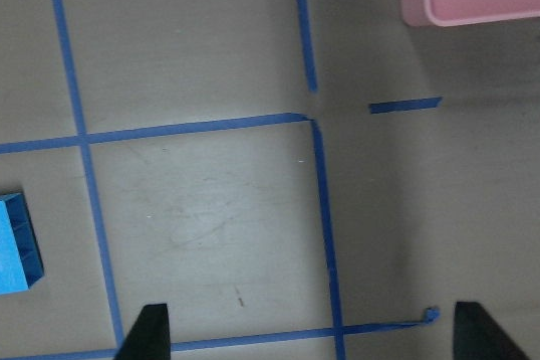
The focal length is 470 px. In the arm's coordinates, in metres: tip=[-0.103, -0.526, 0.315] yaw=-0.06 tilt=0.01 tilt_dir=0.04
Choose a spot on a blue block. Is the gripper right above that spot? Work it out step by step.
Blue block: at (0, 244)
Spot straight below the gripper: (290, 161)
Error right in the image ≈ -0.291 m
Error up in the image ≈ -0.076 m
Image right, in the arm's axes = (cos(yaw), sin(yaw)) = (cos(-0.06), sin(-0.06)) = (0.998, -0.060)
Image up, in the arm's axes = (-sin(yaw), cos(yaw)) = (0.060, 0.998)
Move = error right · image right + error up · image up = -0.291 · (0.998, -0.060) + (-0.076) · (0.060, 0.998) = (-0.295, -0.058) m
Target = tip + move = (-0.103, -0.526) + (-0.295, -0.058) = (-0.398, -0.584) m
Length of the move = √((-0.295)² + (-0.058)²) = 0.301 m
Lined up (within 0.02 m)? 0.301 ≥ 0.02, so no
